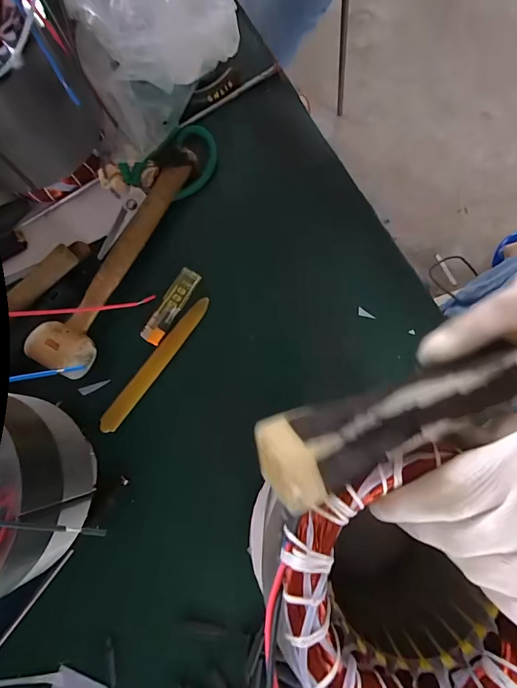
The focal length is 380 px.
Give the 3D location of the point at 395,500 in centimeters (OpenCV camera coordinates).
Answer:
(6.6, 7.6, 18.5)

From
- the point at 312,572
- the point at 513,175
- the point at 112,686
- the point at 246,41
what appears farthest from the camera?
the point at 513,175

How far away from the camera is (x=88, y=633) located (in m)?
0.335

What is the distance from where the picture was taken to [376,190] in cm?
121.6

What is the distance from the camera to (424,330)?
1.262 ft

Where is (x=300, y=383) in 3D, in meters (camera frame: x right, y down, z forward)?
(0.045, 0.043, 0.413)

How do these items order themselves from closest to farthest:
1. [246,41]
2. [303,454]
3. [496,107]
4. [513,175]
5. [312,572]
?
[303,454] → [312,572] → [246,41] → [513,175] → [496,107]

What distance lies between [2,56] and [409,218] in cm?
117.7

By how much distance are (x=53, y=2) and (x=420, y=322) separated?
422 mm

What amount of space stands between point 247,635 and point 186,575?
7.2cm

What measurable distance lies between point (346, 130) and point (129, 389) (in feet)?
4.417

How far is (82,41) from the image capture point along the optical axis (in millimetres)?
346

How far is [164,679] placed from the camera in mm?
325

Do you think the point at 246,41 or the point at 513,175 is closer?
the point at 246,41

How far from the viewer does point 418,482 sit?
180 mm

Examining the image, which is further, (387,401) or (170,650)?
(170,650)

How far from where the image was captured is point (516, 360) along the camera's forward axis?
7.41 inches

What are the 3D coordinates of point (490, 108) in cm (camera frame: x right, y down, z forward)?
(80.8, -82.1, 132.9)

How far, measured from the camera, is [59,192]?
1.389ft

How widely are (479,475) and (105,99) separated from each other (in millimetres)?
460

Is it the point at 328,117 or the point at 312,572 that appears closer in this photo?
the point at 312,572

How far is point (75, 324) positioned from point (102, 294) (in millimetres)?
39

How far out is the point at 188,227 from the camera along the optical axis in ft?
1.317
